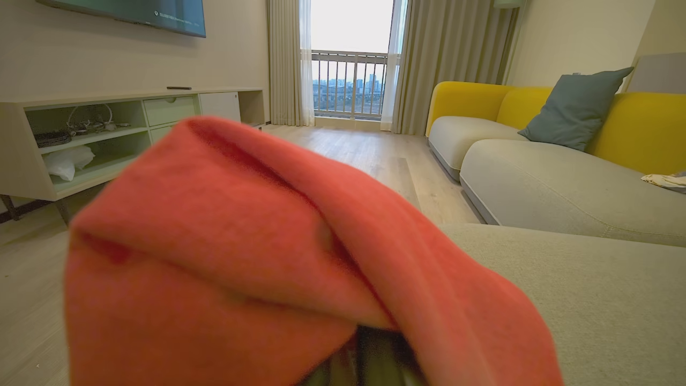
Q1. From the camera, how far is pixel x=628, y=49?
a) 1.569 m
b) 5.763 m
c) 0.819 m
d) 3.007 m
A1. a) 1.569 m

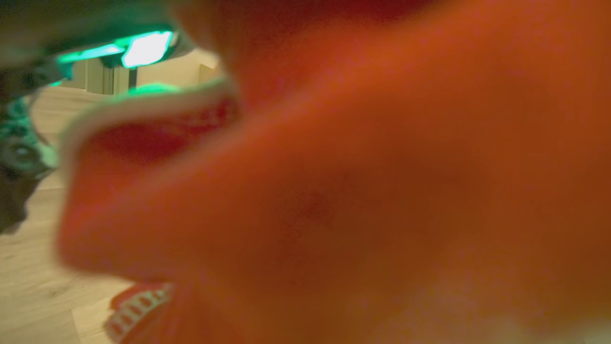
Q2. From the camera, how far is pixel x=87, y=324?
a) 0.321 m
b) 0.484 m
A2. b) 0.484 m

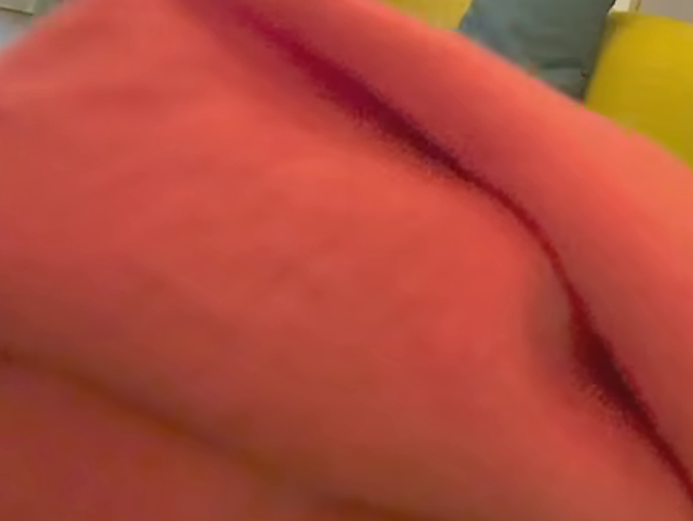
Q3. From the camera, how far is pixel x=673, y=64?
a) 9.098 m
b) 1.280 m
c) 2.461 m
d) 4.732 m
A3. b) 1.280 m

